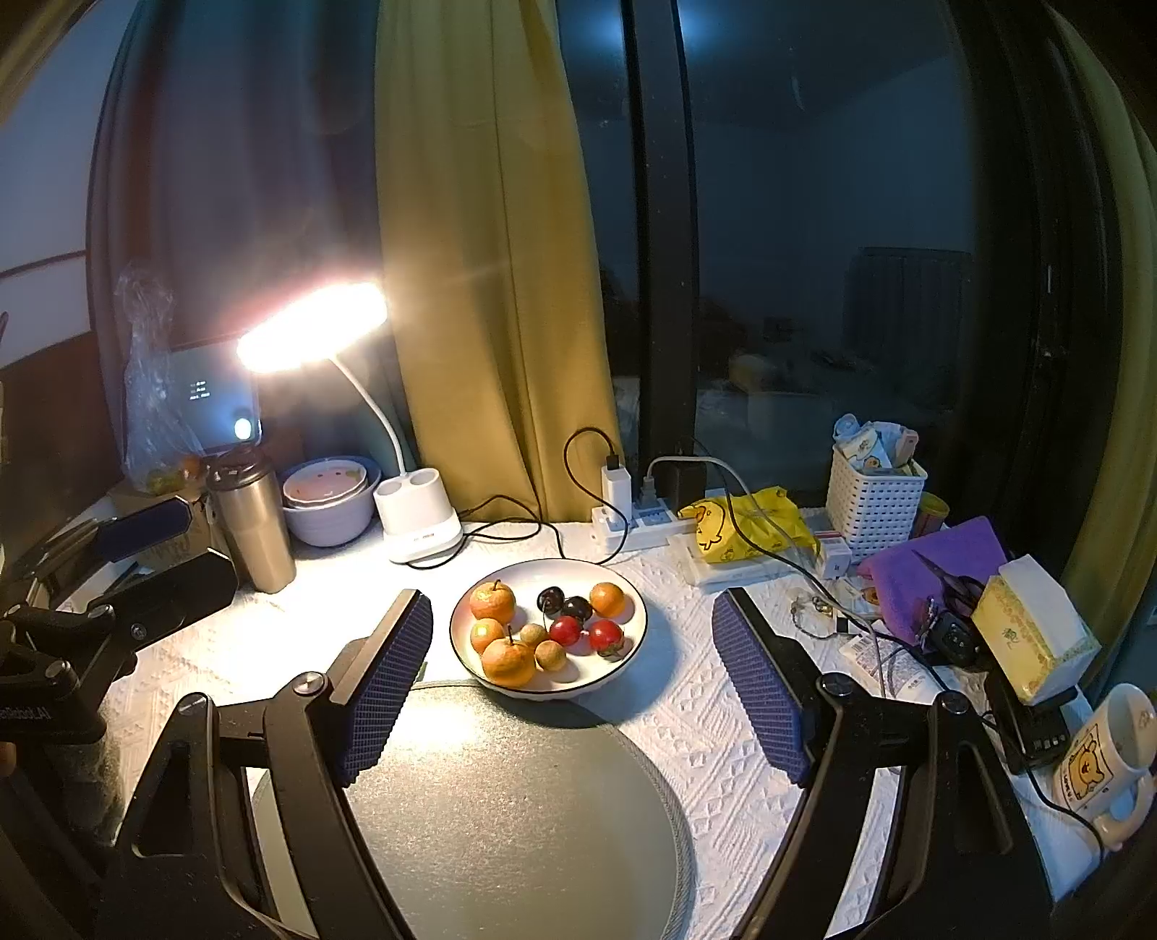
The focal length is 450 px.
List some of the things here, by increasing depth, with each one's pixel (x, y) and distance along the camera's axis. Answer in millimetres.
1. orange fruit: [506, 663]; 320 mm
2. white plate: [586, 671]; 351 mm
3. red cherry tomato: [607, 638]; 358 mm
4. orange fruit: [484, 631]; 363 mm
5. red cherry tomato: [565, 630]; 370 mm
6. stainless steel tumbler: [244, 487]; 375 mm
7. orange fruit: [495, 600]; 393 mm
8. orange fruit: [608, 599]; 399 mm
9. white woven basket: [873, 513]; 410 mm
10. yellow plastic bag: [717, 541]; 443 mm
11. white power strip: [654, 526]; 516 mm
12. white desk lamp: [419, 518]; 539 mm
13. white plate: [327, 481]; 564 mm

